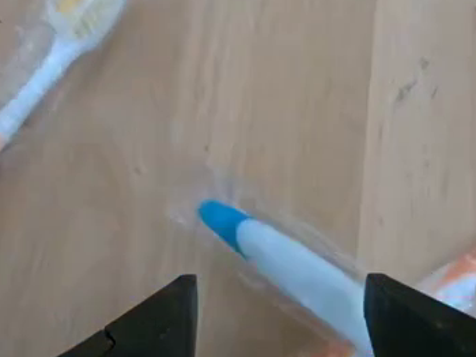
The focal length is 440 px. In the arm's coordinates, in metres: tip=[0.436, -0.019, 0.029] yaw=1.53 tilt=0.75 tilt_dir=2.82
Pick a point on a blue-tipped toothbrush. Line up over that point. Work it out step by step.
Blue-tipped toothbrush: pixel (291, 269)
Spot straight below the gripper: (249, 307)
Error right in the picture ~ 0.009 m
Error up in the picture ~ 0.008 m
Picture right, in the arm's axes = (cos(yaw), sin(yaw)) = (cos(1.53), sin(1.53)) = (0.041, 0.999)
Picture up, in the arm's axes = (-sin(yaw), cos(yaw)) = (-0.999, 0.041)
Move = error right * picture right + error up * picture up = 0.009 * (0.041, 0.999) + 0.008 * (-0.999, 0.041) = (-0.008, 0.009) m
Target = tip + move = (0.436, -0.019) + (-0.008, 0.009) = (0.428, -0.010) m
Distance to move = sqrt((-0.008)**2 + 0.009**2) = 0.012 m
Already lined up (within 0.02 m)? 0.012 < 0.02, so yes
